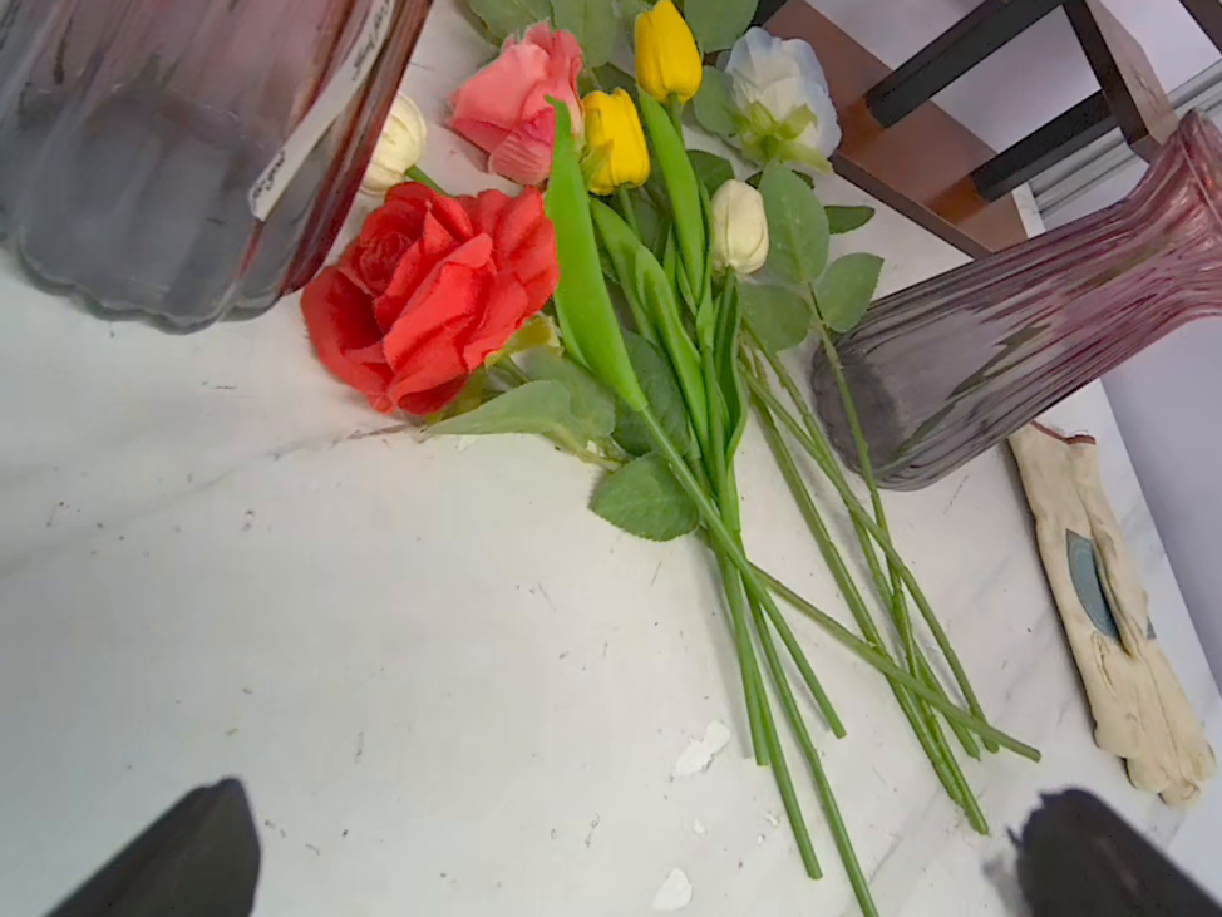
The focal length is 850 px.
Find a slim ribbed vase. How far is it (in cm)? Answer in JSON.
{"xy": [967, 350], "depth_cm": 42.1}
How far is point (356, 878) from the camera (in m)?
0.229
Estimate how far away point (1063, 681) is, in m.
0.533
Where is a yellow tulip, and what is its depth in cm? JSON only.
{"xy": [666, 47], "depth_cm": 42.2}
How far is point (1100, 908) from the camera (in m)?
0.084
